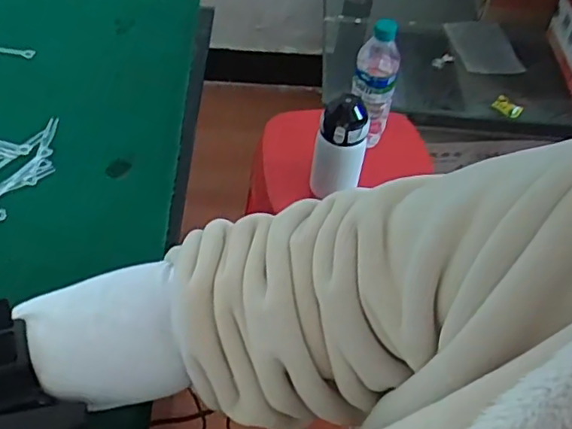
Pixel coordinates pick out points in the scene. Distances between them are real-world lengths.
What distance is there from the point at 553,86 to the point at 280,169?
0.579 metres

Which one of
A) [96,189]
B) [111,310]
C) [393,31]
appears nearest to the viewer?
[111,310]

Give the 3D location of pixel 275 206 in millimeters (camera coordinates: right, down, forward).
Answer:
(-18, -14, 1035)

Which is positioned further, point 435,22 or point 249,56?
point 249,56

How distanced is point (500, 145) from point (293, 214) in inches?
45.12

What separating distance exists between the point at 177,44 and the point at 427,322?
44.4cm

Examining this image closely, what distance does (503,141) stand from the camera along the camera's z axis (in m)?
1.397

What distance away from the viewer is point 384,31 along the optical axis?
84.2 centimetres

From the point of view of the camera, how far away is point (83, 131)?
1.834 ft

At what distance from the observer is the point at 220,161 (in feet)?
4.814

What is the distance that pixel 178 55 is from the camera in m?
0.617

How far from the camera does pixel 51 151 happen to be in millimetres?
530

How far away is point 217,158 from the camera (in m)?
1.474

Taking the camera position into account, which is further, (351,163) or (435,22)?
(435,22)

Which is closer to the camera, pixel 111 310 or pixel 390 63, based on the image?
pixel 111 310

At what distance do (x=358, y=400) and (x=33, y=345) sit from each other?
7.66 inches

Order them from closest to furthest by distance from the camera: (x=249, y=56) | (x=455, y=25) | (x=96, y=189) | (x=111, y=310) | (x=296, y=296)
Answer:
(x=296, y=296) < (x=111, y=310) < (x=96, y=189) < (x=455, y=25) < (x=249, y=56)

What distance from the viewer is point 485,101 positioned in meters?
1.121

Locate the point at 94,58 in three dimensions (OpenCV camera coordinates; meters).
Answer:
(-0.198, -0.162, 0.621)

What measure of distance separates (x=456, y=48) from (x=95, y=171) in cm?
88.8

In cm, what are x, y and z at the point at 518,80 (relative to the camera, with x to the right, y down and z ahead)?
(45.1, -25.9, 116.2)

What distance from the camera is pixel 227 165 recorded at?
4.801 feet

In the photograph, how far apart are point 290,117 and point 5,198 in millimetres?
579
